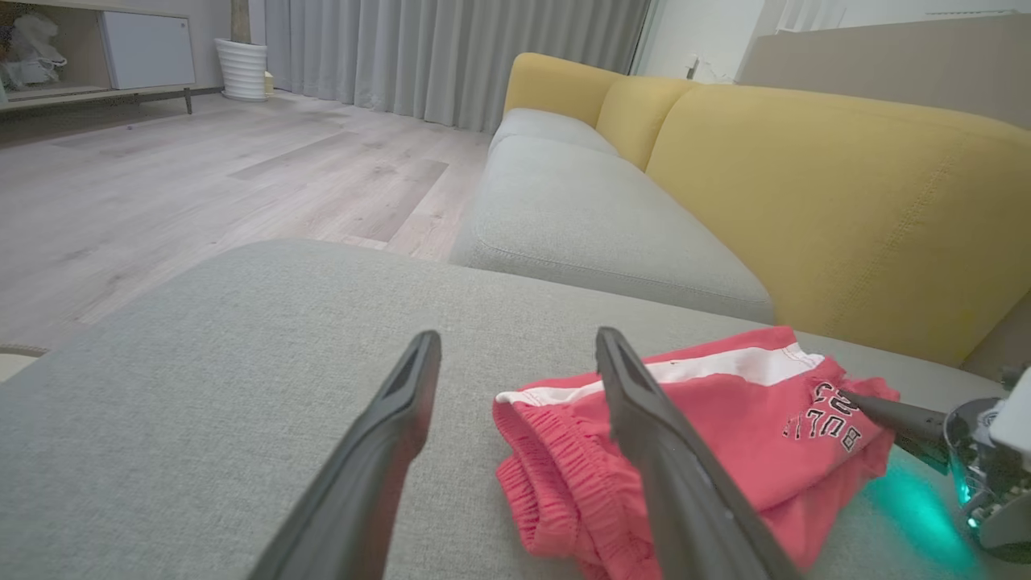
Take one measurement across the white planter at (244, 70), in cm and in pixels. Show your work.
Physical size ≈ 27.9 cm
Edge pixels: (221, 70), (265, 70)
Apparent size = 265 - 221 = 44 px
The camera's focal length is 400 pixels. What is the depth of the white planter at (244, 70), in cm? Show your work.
Depth = focal length * physical size / apparent size = 400 * 27.9 / 44 = 253.6 cm
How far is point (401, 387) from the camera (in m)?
0.084
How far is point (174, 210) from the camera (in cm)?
117.1
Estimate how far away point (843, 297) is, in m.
0.603
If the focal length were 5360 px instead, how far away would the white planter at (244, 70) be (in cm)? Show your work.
Depth = focal length * physical size / apparent size = 5360 * 27.9 / 44 = 3398.7 cm
